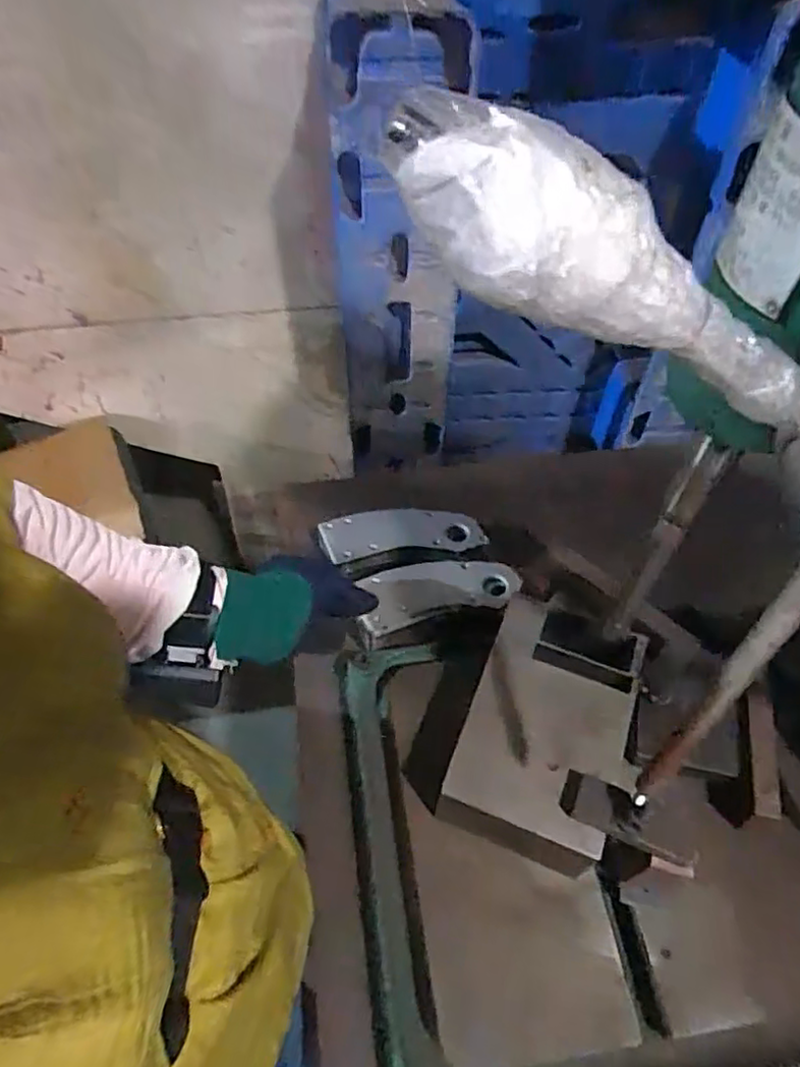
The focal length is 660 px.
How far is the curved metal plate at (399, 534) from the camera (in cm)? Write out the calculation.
Edge pixels: (317, 542), (481, 527)
Physical size ≈ 18.3 cm
Apparent size = √((481 - 317)² + (542 - 527)²) = 165 px
Depth = focal length · physical size / apparent size = 660 · 18.3 / 165 = 73.2 cm
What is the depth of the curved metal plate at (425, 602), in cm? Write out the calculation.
Edge pixels: (357, 626), (519, 577)
Physical size ≈ 17.4 cm
Apparent size = √((519 - 357)² + (626 - 577)²) = 169 px
Depth = focal length · physical size / apparent size = 660 · 17.4 / 169 = 68.0 cm
